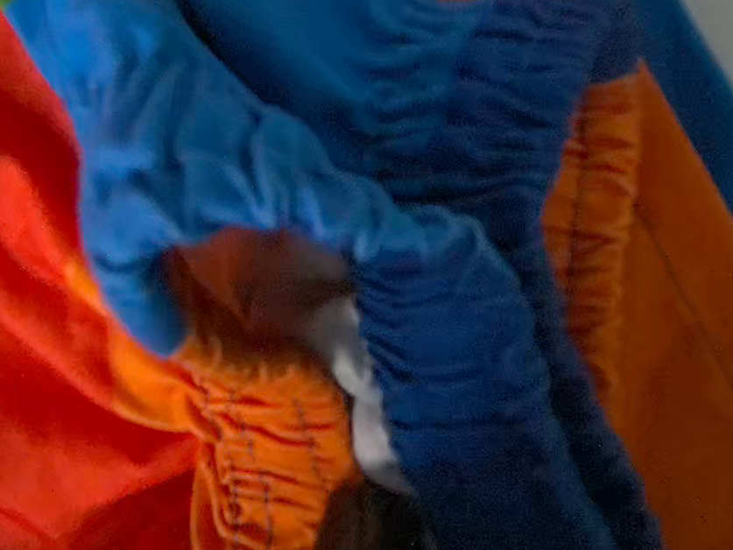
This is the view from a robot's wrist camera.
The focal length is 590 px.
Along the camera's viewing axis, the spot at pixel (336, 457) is 97 millimeters out.
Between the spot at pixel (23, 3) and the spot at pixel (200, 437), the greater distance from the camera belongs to the spot at pixel (200, 437).
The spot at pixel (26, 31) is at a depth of 79 millimeters.
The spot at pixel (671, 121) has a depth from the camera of 90 millimeters.
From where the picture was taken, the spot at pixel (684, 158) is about 90 millimeters away.
